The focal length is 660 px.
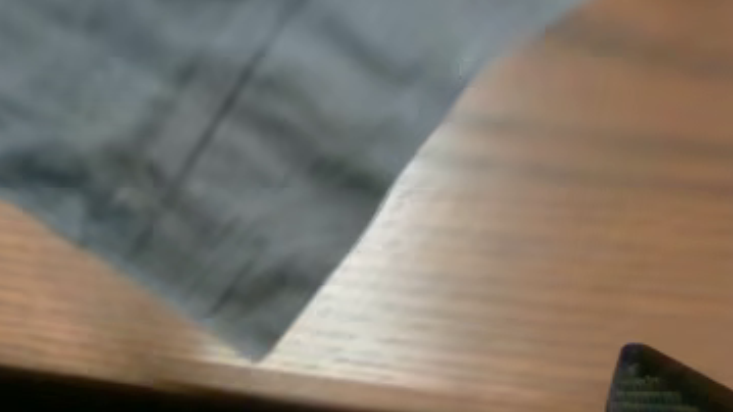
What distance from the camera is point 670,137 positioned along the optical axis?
15.9 cm

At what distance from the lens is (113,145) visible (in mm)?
162

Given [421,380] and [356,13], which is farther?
[421,380]

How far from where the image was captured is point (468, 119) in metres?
0.16

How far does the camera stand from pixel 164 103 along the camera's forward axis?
0.506ft

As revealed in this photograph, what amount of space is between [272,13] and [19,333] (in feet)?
0.49

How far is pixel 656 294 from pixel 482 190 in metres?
0.06

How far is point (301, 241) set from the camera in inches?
7.19

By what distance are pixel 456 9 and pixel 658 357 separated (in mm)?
79

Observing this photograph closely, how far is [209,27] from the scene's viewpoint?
141 millimetres

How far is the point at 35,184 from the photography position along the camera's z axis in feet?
0.55

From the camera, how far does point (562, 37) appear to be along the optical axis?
0.14m

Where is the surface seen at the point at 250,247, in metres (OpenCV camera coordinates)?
(-0.033, 0.012, 0.184)

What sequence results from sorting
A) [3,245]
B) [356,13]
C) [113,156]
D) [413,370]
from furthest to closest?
[413,370] → [3,245] → [113,156] → [356,13]

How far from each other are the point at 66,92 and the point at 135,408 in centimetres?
13.1

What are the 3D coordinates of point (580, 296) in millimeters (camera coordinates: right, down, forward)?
(58, 25, 194)

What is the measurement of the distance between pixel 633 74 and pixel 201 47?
0.10m

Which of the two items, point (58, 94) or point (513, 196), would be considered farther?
point (513, 196)

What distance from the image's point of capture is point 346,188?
17.0 centimetres

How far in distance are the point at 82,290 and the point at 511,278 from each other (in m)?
0.13

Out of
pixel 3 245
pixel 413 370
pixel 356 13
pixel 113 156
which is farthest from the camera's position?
pixel 413 370

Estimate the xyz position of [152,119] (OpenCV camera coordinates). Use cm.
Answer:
(-5.3, -2.1, 15.7)

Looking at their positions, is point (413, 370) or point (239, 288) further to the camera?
point (413, 370)
